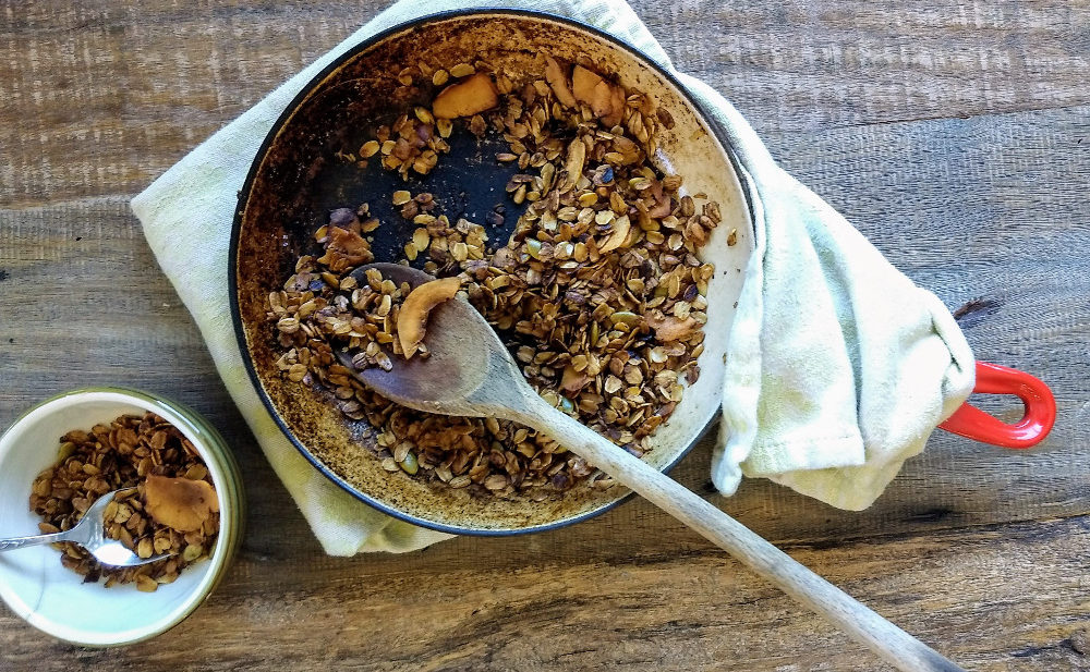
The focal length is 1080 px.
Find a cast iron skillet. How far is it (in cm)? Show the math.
Position in the image: (465, 193)
Edge pixels: (304, 454), (592, 27)
Span in the image = sqrt((592 - 304)**2 + (454 - 27)**2) = 515 px
Real span ~ 25.5 cm
Distance = focal length * real span / span in the image = 1080 * 25.5 / 515 = 53.5 cm
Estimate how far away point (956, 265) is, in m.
0.574
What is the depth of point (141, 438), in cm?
52.9
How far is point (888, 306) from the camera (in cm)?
52.1
